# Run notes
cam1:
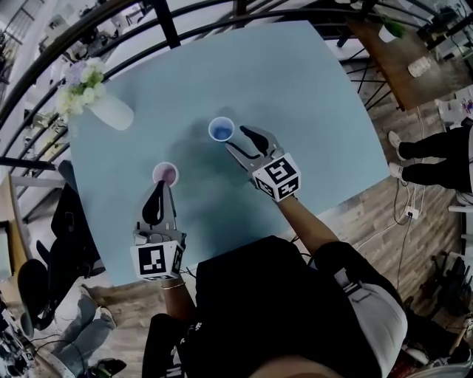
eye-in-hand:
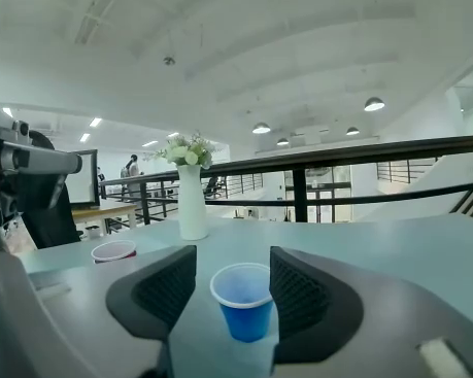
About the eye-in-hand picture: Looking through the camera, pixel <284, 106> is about 16.0 feet away.
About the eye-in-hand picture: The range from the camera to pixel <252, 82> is 12.3 feet.
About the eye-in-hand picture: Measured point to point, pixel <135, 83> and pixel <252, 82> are 9.9 feet apart.
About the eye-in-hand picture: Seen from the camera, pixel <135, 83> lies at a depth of 8.0 feet.
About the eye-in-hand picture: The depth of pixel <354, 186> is 19.8 feet.
